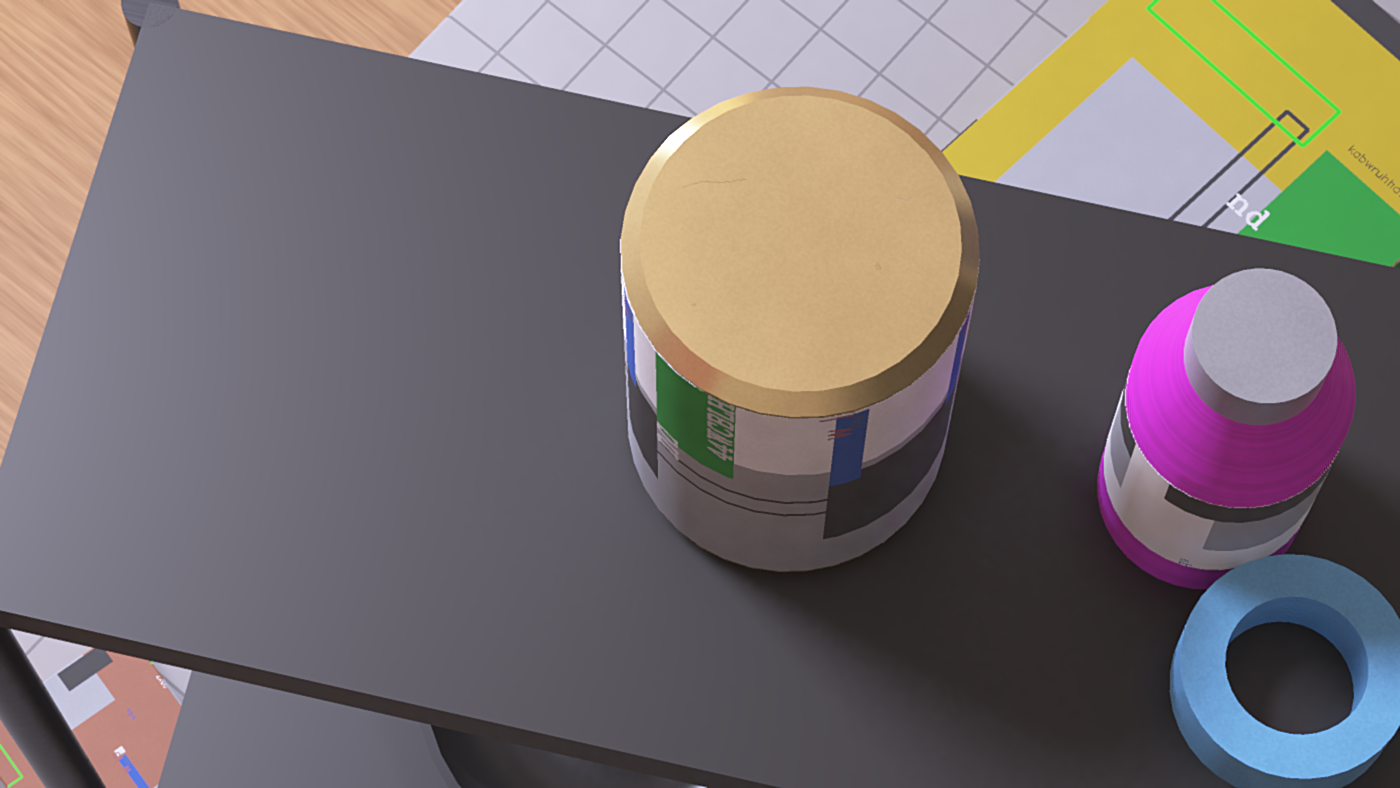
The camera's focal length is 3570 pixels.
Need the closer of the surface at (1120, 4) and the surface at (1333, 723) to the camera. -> the surface at (1333, 723)
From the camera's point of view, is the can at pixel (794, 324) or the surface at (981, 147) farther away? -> the surface at (981, 147)
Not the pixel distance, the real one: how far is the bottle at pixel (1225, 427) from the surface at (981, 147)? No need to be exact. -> 72cm
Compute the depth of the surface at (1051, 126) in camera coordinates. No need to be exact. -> 147cm
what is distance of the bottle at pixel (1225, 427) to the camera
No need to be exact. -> 75cm
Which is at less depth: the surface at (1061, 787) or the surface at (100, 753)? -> the surface at (1061, 787)
